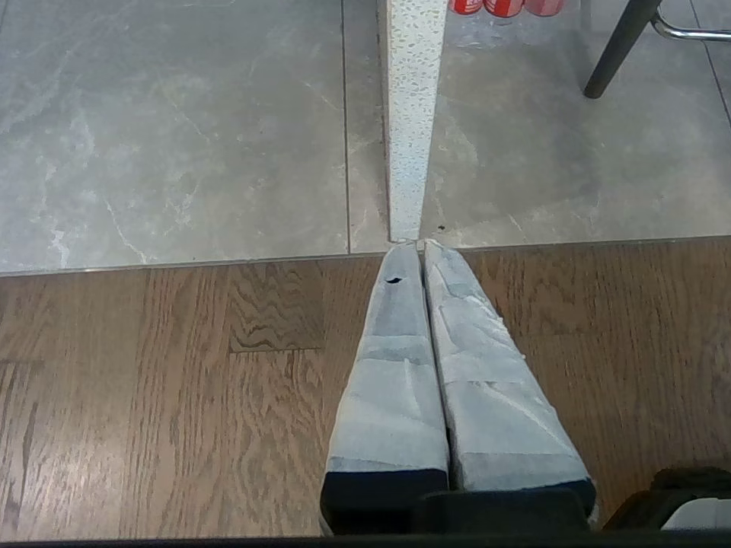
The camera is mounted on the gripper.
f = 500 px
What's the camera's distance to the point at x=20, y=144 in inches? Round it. 32
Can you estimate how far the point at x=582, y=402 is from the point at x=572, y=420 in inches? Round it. 1
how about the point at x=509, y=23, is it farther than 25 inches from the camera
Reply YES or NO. YES.
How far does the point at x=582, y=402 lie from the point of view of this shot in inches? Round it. 25
